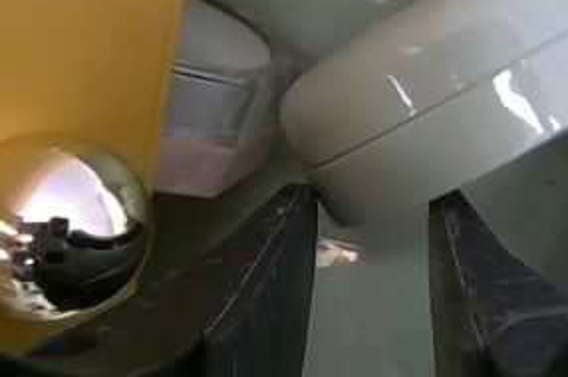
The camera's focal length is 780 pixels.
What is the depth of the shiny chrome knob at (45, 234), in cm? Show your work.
Actual span ~ 2.3 cm
Edge pixels: (8, 309), (91, 144)
Span in the image = sqrt((91 - 8)**2 + (309 - 144)**2) = 185 px
Distance = focal length * actual span / span in the image = 780 * 2.3 / 185 = 9.7 cm
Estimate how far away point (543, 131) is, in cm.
12.9
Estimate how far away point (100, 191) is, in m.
0.10
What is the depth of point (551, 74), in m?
0.13
